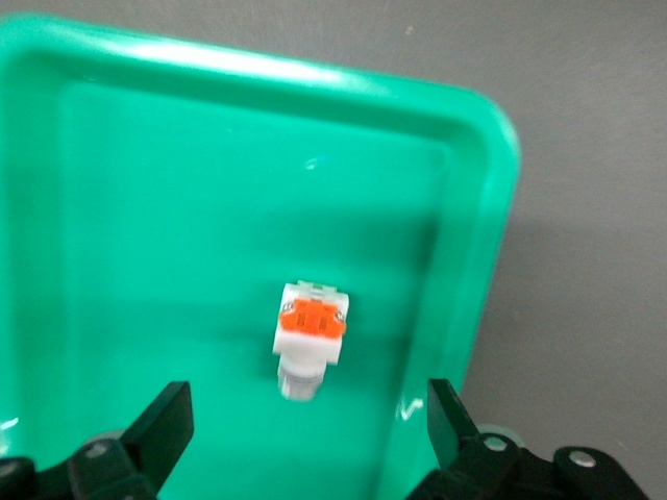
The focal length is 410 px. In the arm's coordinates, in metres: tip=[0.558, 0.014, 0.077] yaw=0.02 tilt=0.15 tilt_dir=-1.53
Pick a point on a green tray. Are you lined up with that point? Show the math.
Green tray: pixel (157, 208)
Where the gripper would land: (317, 343)
Offset right in the picture ≈ -0.090 m
Offset up in the picture ≈ 0.073 m
Picture right, in the arm's axes = (cos(yaw), sin(yaw)) = (cos(0.02), sin(0.02)) = (1.000, 0.020)
Picture up, in the arm's axes = (-sin(yaw), cos(yaw)) = (-0.020, 1.000)
Move = offset right × picture right + offset up × picture up = -0.090 × (1.000, 0.020) + 0.073 × (-0.020, 1.000) = (-0.091, 0.071) m
Goal = tip + move = (0.558, 0.014) + (-0.091, 0.071) = (0.467, 0.085) m
Distance to move = √((-0.091)² + 0.071²) = 0.115 m
Lined up (within 0.02 m)? 0.115 ≥ 0.02, so no
